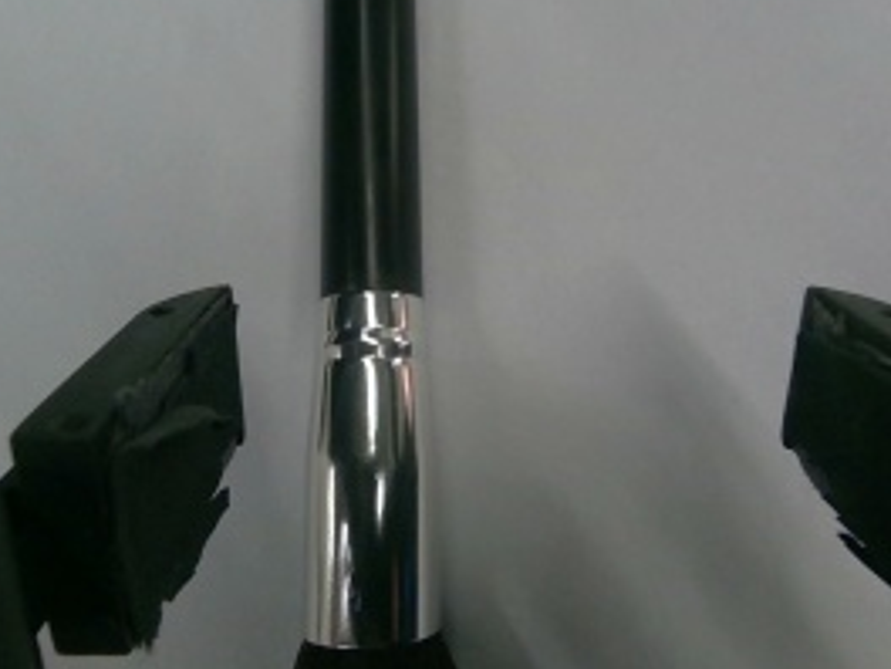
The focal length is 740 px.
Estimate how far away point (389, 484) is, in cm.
10.8
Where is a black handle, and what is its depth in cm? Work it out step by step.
Position in the image: (369, 133)
Edges: (325, 92), (413, 92)
Size in pixels = 413 - 325 = 88 px
Physical size ≈ 1.5 cm
Depth = focal length · physical size / size in pixels = 740 · 1.5 / 88 = 12.6 cm
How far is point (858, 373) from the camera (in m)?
0.08
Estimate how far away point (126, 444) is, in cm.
6.8
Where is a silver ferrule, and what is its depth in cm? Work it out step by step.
Position in the image: (372, 609)
Edges: (372, 292), (372, 643)
Size in pixels = 643 - 292 = 351 px
Physical size ≈ 5.1 cm
Depth = focal length · physical size / size in pixels = 740 · 5.1 / 351 = 10.8 cm
